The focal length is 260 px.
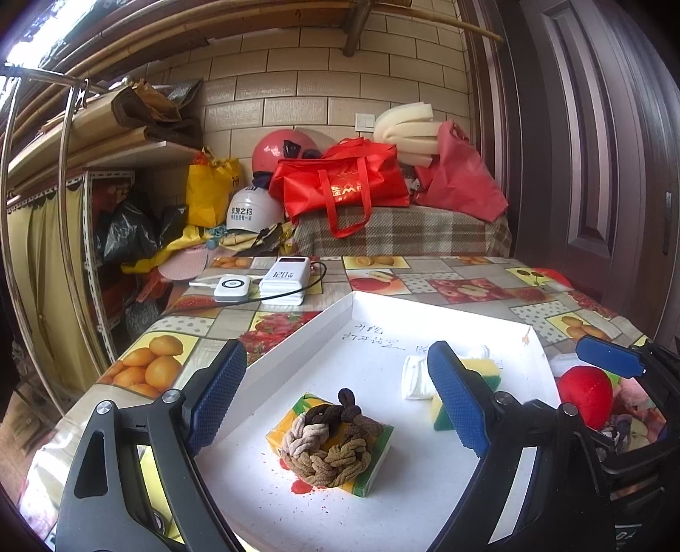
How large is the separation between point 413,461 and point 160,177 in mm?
1277

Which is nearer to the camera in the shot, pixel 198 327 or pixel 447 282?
pixel 198 327

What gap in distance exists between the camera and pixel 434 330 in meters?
0.312

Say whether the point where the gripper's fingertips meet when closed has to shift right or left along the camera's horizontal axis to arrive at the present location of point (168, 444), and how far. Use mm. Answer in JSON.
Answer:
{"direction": "left", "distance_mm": 45}

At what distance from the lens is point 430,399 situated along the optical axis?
0.212 meters

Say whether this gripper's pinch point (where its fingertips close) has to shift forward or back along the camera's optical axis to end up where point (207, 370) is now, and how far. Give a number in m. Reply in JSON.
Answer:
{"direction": "back", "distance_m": 0.044}

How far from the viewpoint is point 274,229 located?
0.855m

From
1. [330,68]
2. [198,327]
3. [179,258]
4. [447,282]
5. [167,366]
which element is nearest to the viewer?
[167,366]

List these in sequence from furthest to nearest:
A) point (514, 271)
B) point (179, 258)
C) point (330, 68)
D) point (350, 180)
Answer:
point (330, 68) → point (179, 258) → point (350, 180) → point (514, 271)

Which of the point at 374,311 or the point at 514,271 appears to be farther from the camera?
the point at 514,271

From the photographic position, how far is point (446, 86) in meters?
0.924

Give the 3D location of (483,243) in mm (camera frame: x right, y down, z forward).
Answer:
(480, -114, 757)

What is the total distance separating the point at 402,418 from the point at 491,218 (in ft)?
2.475

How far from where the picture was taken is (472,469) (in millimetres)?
133

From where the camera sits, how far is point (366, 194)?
70.0cm

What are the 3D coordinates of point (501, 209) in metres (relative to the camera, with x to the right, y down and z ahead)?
(0.535, -0.221, 0.708)

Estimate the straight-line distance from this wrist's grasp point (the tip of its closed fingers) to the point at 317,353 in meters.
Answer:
0.165

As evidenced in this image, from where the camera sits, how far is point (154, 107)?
57.4 cm

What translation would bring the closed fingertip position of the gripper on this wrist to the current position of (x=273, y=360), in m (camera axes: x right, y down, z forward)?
(-0.056, 0.039, 0.093)

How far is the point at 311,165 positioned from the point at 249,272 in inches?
15.69

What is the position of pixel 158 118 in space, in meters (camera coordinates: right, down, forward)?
(-0.604, -0.543, 0.611)

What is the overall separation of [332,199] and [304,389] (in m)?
0.584

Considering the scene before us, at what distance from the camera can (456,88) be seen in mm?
926

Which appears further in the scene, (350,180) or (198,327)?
(350,180)

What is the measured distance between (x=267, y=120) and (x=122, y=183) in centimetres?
67.2

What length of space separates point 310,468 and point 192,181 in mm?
877

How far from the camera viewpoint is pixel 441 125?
70.6 cm
